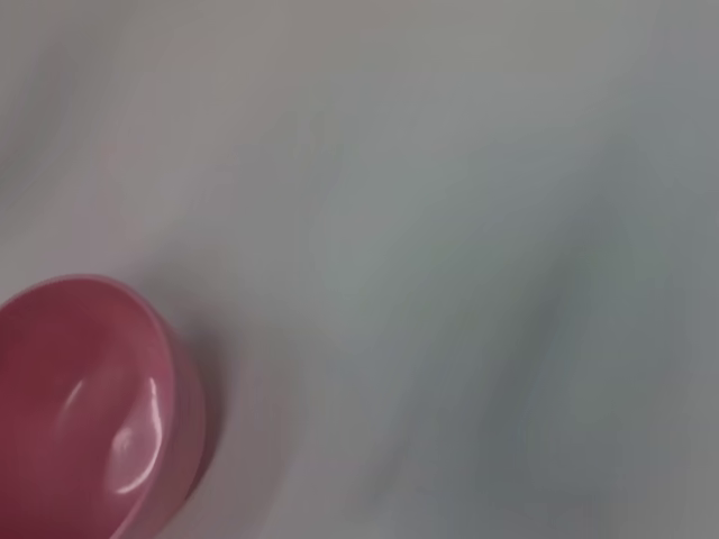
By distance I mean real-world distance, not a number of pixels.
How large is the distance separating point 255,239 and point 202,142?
0.222 feet

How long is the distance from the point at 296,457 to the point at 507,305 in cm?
11.5

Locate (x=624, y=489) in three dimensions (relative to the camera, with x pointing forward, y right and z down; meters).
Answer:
(0.275, 0.110, 0.089)

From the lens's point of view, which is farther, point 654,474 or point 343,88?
point 343,88

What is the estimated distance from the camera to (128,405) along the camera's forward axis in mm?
328

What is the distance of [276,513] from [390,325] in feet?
0.317

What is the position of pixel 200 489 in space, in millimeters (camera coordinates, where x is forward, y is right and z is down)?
(320, -64, 103)

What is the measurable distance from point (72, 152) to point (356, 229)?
0.178 metres

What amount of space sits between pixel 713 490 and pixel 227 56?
0.312 meters

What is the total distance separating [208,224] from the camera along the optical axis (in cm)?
36.1

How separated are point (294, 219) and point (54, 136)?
0.162 meters

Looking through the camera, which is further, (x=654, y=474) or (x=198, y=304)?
(x=198, y=304)

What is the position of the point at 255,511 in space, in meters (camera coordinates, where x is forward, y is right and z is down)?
(0.311, -0.038, 0.110)

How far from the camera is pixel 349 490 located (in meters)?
0.302

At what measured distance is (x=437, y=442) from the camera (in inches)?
11.75

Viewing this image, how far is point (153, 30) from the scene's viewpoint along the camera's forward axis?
410 mm

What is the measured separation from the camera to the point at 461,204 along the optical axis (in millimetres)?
327

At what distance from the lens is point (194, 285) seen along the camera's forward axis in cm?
35.2

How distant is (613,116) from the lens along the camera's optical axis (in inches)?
12.66

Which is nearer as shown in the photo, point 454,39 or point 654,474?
point 654,474

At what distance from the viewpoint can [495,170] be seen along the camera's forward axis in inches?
12.90
